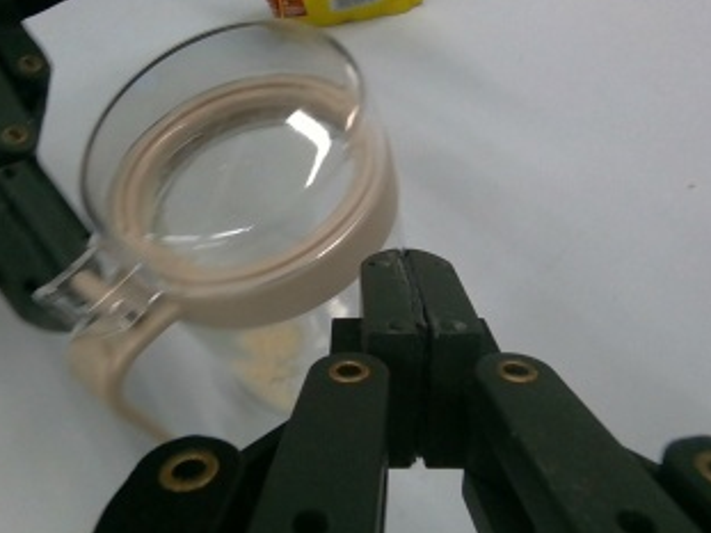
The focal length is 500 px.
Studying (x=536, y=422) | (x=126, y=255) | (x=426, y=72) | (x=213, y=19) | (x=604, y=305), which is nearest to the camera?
(x=536, y=422)

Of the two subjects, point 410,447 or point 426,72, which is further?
point 426,72

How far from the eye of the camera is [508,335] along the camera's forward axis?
0.19 meters

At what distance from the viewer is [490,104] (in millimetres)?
265

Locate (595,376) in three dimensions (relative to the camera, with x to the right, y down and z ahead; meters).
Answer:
(0.086, 0.039, 0.176)

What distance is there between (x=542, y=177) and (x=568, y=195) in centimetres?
1.5

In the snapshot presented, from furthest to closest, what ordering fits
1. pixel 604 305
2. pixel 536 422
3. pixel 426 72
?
1. pixel 426 72
2. pixel 604 305
3. pixel 536 422

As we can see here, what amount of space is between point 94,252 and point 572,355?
15.9 centimetres

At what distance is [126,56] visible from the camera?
1.187 ft

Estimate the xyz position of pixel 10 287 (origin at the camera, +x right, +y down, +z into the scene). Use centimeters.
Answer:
(-8.1, 0.5, 11.7)

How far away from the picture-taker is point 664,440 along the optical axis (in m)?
0.16

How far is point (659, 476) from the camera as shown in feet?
0.18

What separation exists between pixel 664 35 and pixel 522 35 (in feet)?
0.25

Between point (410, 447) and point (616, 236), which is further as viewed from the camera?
point (616, 236)

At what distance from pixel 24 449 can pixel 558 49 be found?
0.33 metres

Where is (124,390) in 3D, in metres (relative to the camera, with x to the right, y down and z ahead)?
(-0.099, 0.053, 0.213)

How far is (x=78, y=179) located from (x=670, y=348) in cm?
31.0

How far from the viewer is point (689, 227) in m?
0.20

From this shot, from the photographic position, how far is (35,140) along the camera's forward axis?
12.7 cm

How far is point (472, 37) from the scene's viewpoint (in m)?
0.30

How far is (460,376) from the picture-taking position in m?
0.08

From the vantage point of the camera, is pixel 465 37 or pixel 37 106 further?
pixel 465 37

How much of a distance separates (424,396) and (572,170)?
187 millimetres
